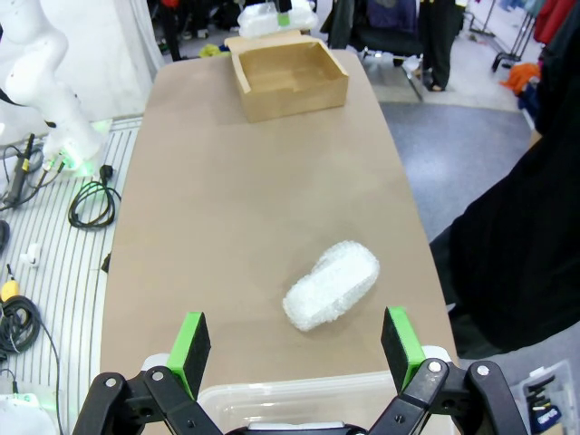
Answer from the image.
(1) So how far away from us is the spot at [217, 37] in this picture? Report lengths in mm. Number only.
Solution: 2510
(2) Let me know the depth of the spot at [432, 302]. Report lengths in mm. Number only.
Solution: 521
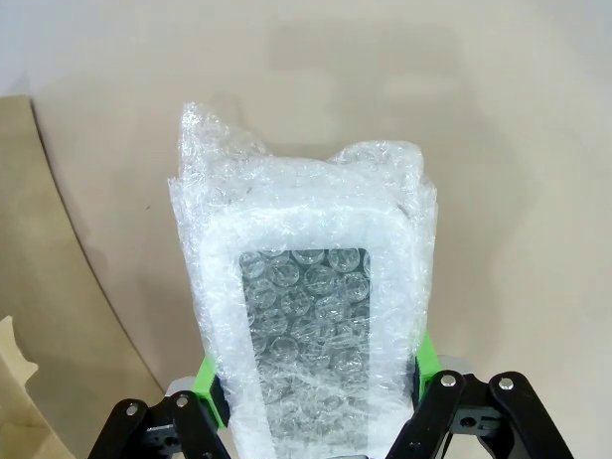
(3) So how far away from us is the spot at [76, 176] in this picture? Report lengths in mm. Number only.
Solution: 170
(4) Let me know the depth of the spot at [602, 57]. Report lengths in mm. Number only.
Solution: 118
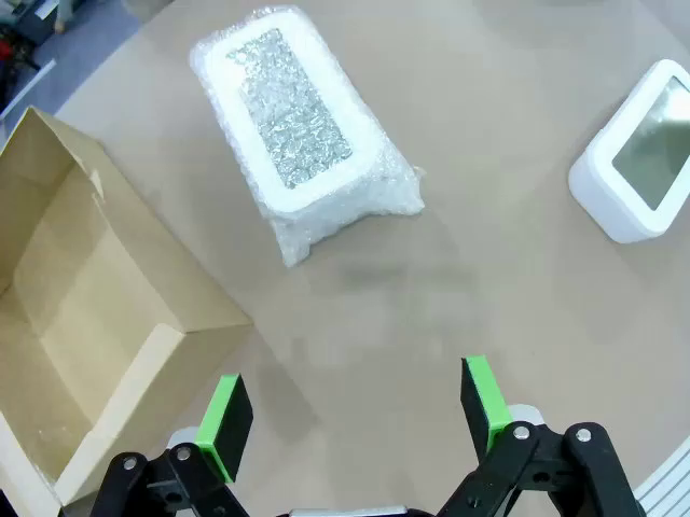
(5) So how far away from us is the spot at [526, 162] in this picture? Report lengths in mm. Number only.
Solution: 240
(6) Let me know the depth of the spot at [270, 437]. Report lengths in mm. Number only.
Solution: 250
